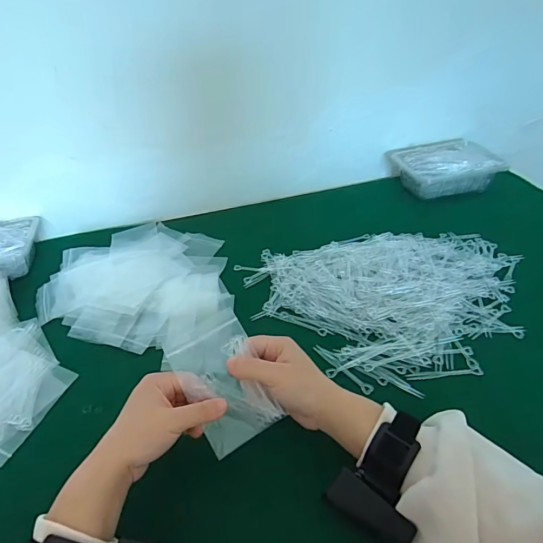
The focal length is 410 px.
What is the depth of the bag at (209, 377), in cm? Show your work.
Edges: (181, 316), (251, 439)
Real size ≈ 13.9 cm
Apparent size = √((251 − 181)² + (439 − 316)²) = 142 px
Depth = focal length × real size / apparent size = 410 × 13.9 / 142 = 40.1 cm
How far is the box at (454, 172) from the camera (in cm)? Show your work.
Edges: (398, 177), (504, 160)
Real size ≈ 20.5 cm
Apparent size = √((504 − 398)² + (177 − 160)²) = 107 px
Depth = focal length × real size / apparent size = 410 × 20.5 / 107 = 78.6 cm
